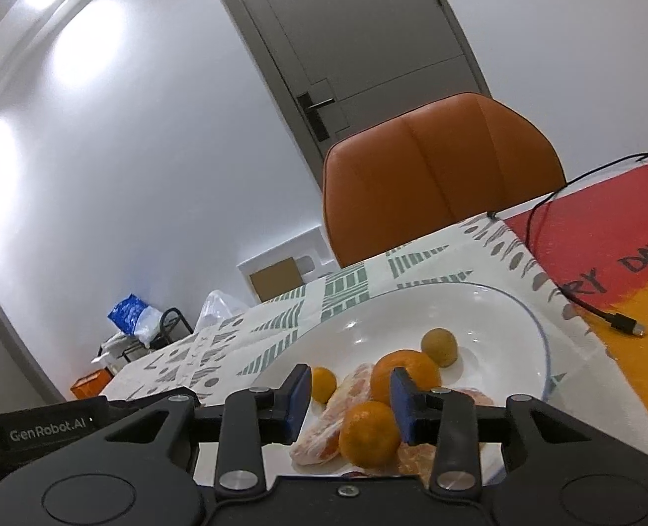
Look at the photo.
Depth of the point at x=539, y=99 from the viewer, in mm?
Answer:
The camera is 1033 millimetres from the point at x=539, y=99.
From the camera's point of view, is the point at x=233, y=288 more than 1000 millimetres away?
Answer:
Yes.
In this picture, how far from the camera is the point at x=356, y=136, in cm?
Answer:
About 73.1 centimetres from the camera.
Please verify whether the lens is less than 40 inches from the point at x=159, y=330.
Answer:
No.
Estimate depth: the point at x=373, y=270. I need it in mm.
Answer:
That's 446 millimetres.
